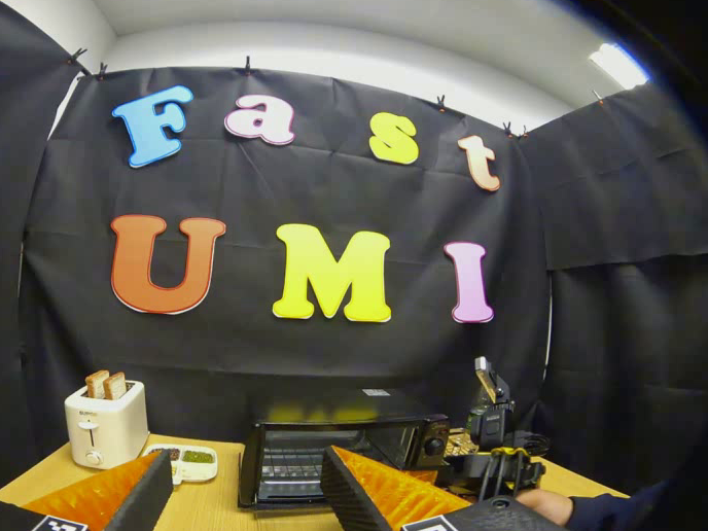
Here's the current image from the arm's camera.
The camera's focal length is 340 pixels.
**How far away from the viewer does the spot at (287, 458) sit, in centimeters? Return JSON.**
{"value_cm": 49.8}

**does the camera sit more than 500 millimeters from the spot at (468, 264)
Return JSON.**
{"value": true}

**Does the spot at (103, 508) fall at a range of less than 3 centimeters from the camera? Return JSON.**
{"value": false}

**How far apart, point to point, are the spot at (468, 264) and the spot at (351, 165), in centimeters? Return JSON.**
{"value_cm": 51.2}

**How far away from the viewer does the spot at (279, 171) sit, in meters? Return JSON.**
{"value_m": 0.917}

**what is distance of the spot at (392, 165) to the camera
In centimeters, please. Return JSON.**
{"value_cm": 107.1}

